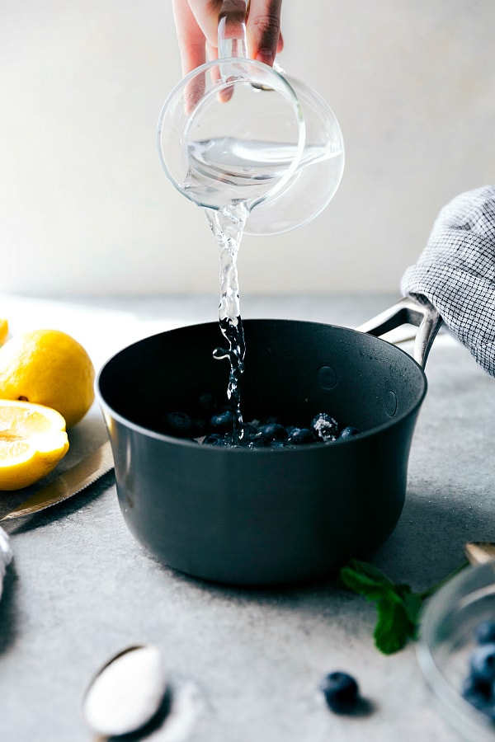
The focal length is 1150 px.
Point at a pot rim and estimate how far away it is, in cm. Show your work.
Pixel: (257, 451)
Edge pixels: (96, 399), (426, 394)
Apparent size = sqrt((426 - 96)^2 + (399 - 394)^2) = 330 px
Real size ≈ 17.5 cm
Depth = focal length * real size / apparent size = 1150 * 17.5 / 330 = 61.0 cm
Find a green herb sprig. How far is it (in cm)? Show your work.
Pixel: (388, 603)
Edge pixels: (349, 561), (417, 636)
Apparent size = sqrt((417 - 349)^2 + (636 - 561)^2) = 101 px
Real size ≈ 5.4 cm
Depth = focal length * real size / apparent size = 1150 * 5.4 / 101 = 61.5 cm
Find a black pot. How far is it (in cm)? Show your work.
Pixel: (265, 484)
Edge pixels: (116, 469), (413, 427)
Apparent size = sqrt((413 - 116)^2 + (469 - 427)^2) = 300 px
Real size ≈ 16.6 cm
Depth = focal length * real size / apparent size = 1150 * 16.6 / 300 = 63.6 cm
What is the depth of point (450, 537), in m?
0.714
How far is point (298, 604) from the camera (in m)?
0.645
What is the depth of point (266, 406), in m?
0.806
